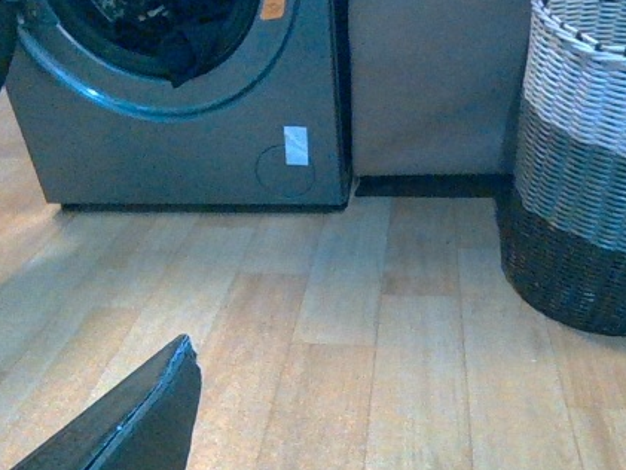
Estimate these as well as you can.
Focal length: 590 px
Prompt: What's the length of the vector from the spot at <5, 317> to the spot at <483, 368>, in metres? Round it. Leave out the unit.
Response: 0.75

Prompt: From the camera's point of view, which is nearer: the spot at <550, 405> or the spot at <5, 317>?
Response: spot at <550, 405>

Prompt: Along the viewing direction, how far away is the spot at <476, 332>, in metres? Round it. Leave out the unit.
Response: 0.88

Prompt: Of the spot at <483, 368> and the spot at <321, 20>, which lies nearer to the camera?
Response: spot at <483, 368>

Prompt: Say the depth of the spot at <321, 448>. I need it in metres. Round it. Leave out the unit.
Response: 0.72

Prompt: How far does the spot at <550, 252> lie from the point of view of this shot, in metres? Round it. Leave out the unit.
Response: 0.82

